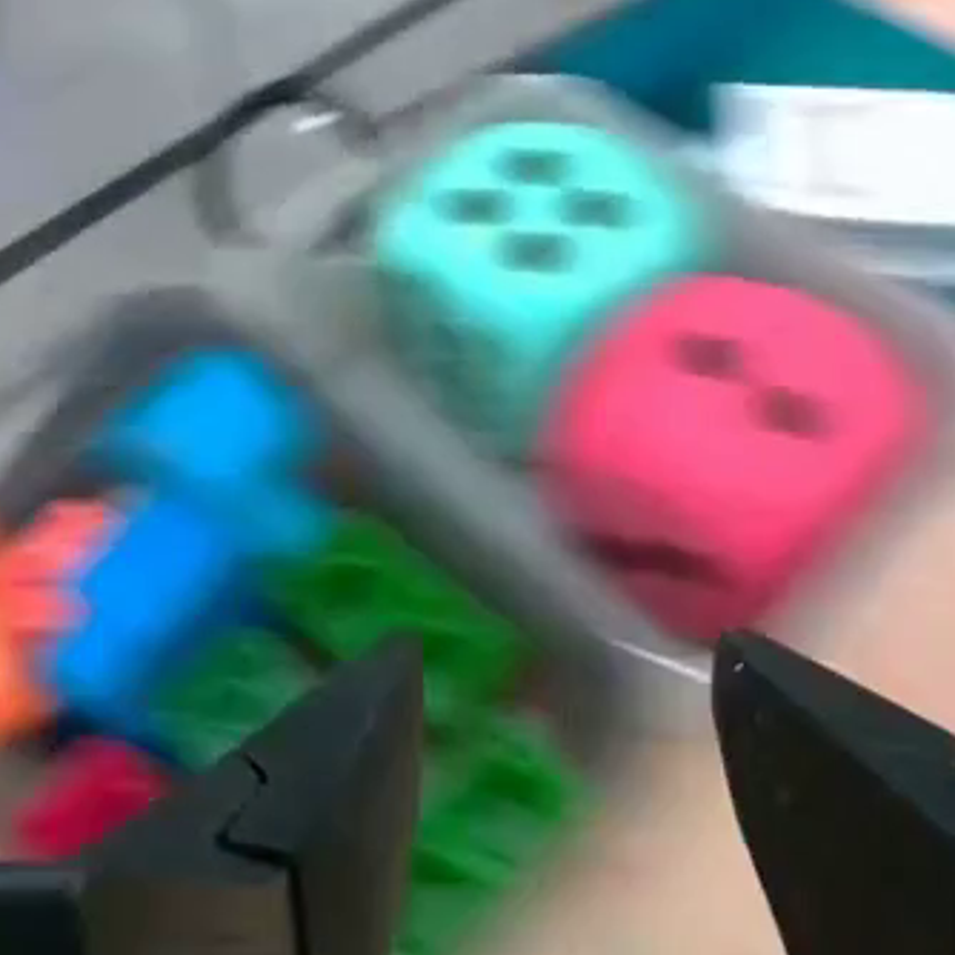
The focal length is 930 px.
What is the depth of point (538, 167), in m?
0.287
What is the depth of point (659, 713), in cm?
26.1
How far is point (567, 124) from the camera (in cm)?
29.8
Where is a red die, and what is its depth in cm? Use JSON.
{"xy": [733, 430], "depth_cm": 24.0}
